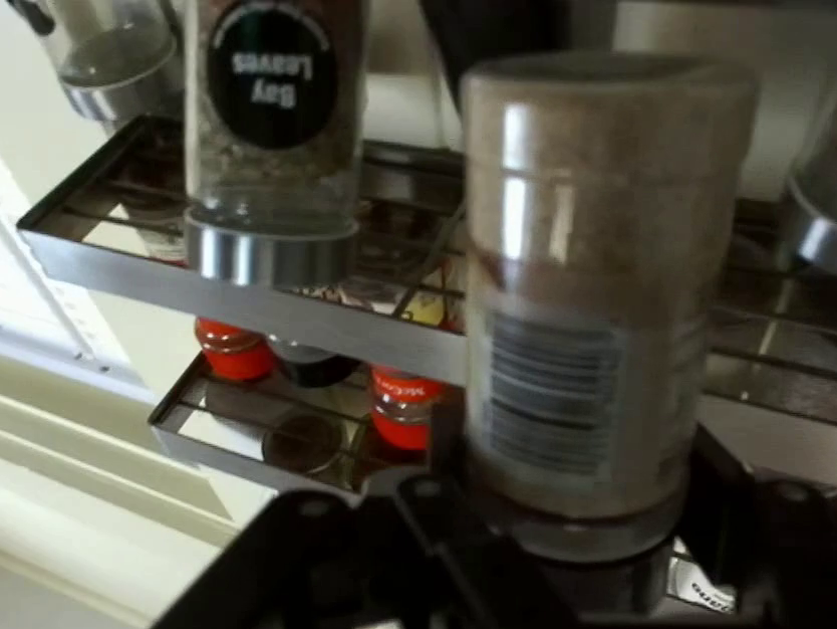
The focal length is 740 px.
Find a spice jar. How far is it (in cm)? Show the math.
Location: (272, 51)
Edges: (188, 143), (359, 143)
Size in pixels = 359 - 188 = 171 px
Physical size: about 4.0 cm
Depth = focal length * physical size / size in pixels = 740 * 4.0 / 171 = 17.3 cm
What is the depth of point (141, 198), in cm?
29.5
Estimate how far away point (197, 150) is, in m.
0.172
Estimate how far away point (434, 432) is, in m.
0.148
